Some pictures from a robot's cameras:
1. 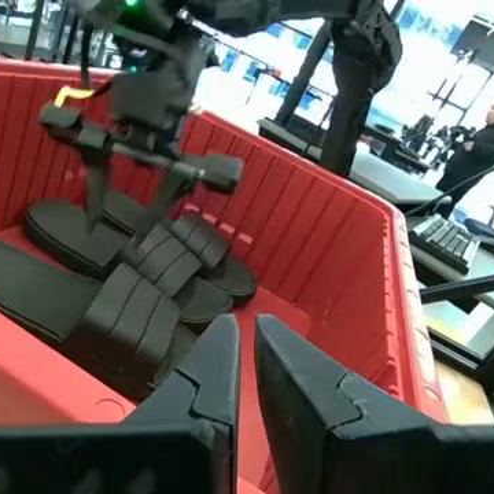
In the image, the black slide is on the left.
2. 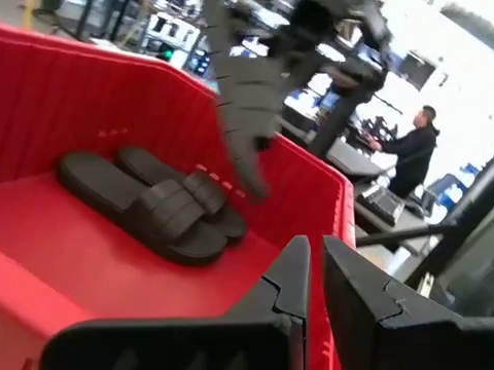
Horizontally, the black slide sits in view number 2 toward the left.
